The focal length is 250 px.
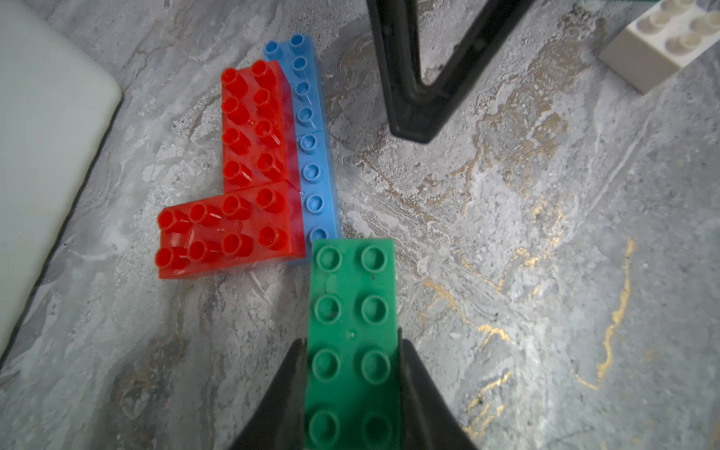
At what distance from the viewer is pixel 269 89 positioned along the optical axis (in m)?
0.131

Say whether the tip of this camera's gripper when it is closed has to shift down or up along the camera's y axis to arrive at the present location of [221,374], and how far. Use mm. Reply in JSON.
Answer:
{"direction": "down", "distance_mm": 30}

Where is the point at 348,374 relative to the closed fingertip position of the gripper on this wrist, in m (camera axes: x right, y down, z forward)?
(-0.002, -0.003, -0.016)

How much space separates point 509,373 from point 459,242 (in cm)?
6.0

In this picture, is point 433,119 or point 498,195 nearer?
point 433,119

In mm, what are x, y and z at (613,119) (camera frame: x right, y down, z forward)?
(142, -48, 137)

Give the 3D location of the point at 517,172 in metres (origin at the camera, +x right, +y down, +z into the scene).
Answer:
(0.089, -0.021, 0.138)

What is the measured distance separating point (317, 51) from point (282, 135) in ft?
0.284

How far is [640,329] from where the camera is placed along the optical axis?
0.376 ft

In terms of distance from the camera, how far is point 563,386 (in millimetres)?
113

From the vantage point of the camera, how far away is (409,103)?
89mm

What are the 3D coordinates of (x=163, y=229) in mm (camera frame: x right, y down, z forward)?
(-89, 7, 117)

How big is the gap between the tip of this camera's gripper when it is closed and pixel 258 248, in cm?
5.8

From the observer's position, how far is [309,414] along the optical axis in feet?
0.256

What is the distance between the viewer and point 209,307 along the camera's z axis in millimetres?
143

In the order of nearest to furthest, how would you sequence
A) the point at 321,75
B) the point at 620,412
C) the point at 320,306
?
the point at 320,306
the point at 620,412
the point at 321,75

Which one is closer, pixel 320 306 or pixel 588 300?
pixel 320 306

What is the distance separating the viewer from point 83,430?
13.8 cm

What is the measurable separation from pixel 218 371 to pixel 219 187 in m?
0.099

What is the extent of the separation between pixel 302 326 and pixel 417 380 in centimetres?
8.1

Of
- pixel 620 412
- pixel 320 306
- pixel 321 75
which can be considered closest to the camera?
pixel 320 306

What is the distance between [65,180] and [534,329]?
28.2 cm

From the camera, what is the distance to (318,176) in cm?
12.5

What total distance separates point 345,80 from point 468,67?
4.16 inches

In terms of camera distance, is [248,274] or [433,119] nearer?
[433,119]

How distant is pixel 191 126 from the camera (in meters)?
0.175

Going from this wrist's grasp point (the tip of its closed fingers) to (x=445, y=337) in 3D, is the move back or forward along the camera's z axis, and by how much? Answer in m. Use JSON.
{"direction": "forward", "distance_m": 0.028}
